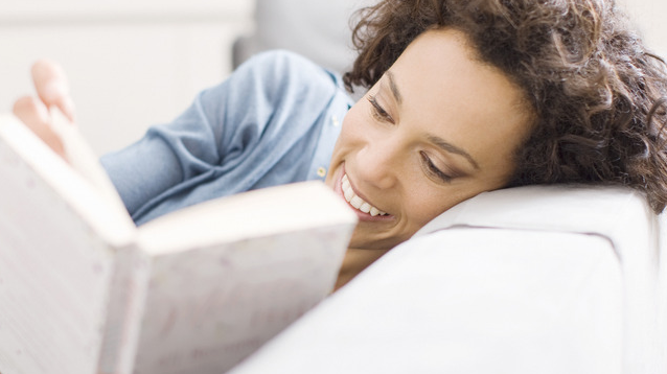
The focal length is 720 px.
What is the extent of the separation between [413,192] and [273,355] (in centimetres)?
46

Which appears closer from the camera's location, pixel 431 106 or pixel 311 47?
pixel 431 106

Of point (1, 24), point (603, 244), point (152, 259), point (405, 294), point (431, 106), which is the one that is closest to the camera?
point (152, 259)

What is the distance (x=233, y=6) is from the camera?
9.26 feet

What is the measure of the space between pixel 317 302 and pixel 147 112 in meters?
2.50

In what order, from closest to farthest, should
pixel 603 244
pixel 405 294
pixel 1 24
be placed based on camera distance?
pixel 405 294
pixel 603 244
pixel 1 24

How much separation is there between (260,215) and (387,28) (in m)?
0.69

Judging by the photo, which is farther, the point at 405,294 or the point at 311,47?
the point at 311,47

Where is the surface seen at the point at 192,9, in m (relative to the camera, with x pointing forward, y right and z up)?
(2.81, -0.55, 0.69)

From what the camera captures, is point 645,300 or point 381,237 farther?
point 381,237

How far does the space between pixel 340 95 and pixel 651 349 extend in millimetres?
695

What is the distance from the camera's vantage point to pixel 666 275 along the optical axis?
0.75 m

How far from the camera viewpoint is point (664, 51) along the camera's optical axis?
1.29m

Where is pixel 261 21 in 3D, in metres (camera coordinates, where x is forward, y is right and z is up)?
(1.67, -0.17, 0.39)

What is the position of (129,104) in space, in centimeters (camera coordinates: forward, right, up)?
(288, -81, 33)

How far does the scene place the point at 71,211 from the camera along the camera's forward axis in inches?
16.0

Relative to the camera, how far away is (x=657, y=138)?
82 cm

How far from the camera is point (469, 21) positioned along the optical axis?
0.83 meters

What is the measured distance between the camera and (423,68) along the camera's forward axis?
84 cm

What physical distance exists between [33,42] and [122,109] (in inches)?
15.9

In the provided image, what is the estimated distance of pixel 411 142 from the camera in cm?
83

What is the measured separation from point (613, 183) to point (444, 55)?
0.24 meters

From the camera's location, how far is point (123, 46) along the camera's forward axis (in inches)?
111
